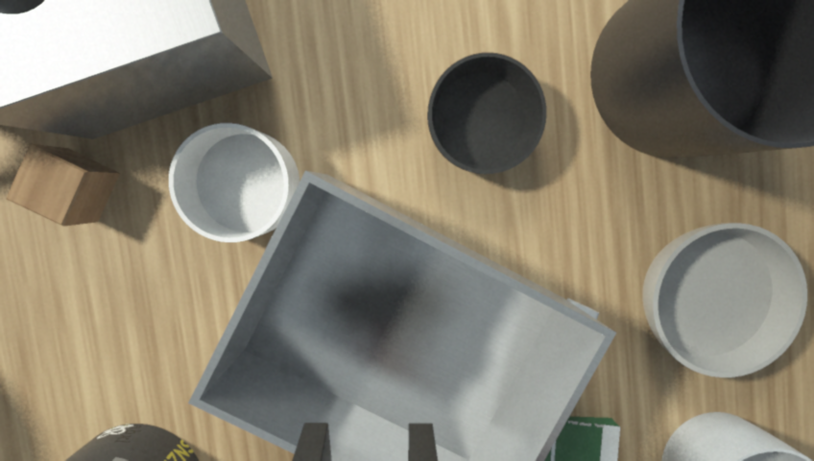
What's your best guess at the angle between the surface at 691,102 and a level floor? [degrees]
90°
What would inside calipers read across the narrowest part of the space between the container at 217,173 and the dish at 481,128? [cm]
6 cm
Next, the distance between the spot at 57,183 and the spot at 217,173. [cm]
6 cm
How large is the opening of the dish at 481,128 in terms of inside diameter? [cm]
5 cm
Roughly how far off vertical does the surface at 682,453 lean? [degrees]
3°
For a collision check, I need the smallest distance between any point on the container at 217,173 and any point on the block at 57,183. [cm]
3 cm
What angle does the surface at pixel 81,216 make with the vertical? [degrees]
0°
